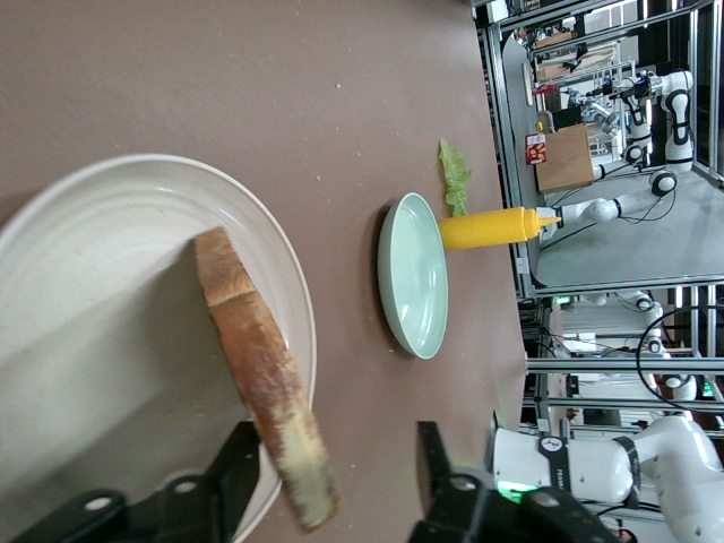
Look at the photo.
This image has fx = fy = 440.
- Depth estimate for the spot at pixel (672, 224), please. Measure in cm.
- 237.6 centimetres
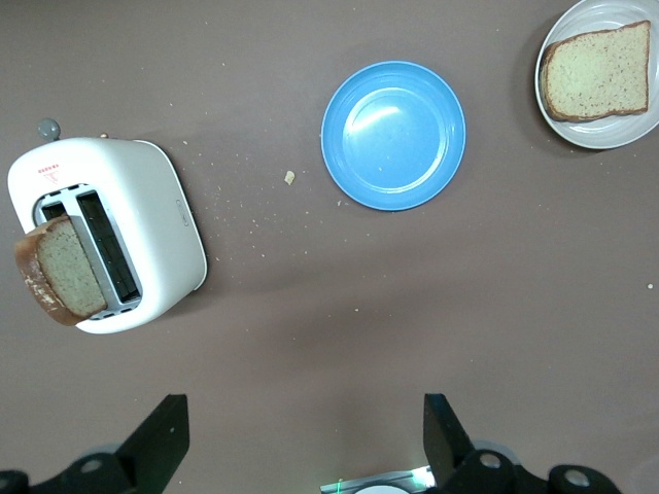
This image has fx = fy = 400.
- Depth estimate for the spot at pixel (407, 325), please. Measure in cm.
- 63.1 centimetres
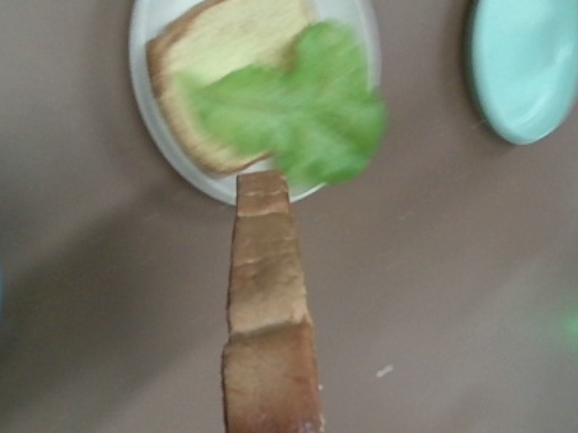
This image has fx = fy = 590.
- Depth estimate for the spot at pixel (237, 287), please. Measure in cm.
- 15.5 centimetres
